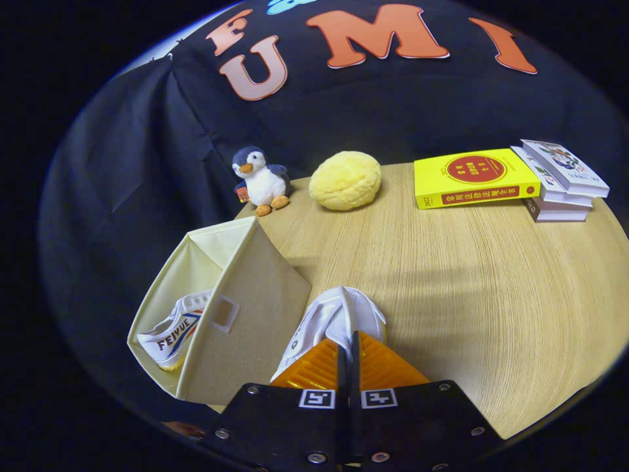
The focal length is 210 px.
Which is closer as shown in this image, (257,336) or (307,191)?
(257,336)

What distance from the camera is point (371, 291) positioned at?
296mm

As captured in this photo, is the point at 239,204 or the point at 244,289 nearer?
the point at 244,289

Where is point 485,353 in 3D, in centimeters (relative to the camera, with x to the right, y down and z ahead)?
(19.4, 15.9, 15.4)

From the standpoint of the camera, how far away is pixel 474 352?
0.535 ft

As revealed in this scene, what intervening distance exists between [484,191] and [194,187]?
1048 millimetres

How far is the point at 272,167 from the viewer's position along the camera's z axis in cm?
58.1

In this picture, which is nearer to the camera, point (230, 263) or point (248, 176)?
point (230, 263)

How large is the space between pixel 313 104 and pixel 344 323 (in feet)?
2.348

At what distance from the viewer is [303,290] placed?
32.8 cm

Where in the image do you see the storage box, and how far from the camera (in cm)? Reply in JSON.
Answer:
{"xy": [236, 309], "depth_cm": 20.5}

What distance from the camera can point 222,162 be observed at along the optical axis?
88.0 cm

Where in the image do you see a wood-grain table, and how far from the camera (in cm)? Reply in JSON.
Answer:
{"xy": [478, 289], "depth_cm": 21.7}

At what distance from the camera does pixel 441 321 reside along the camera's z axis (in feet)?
0.706

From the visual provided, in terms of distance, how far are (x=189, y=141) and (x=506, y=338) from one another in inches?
47.29

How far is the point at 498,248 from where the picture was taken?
24.0 centimetres

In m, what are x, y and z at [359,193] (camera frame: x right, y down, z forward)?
(0.088, -0.100, 0.418)

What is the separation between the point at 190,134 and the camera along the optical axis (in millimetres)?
756

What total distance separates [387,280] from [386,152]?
503mm
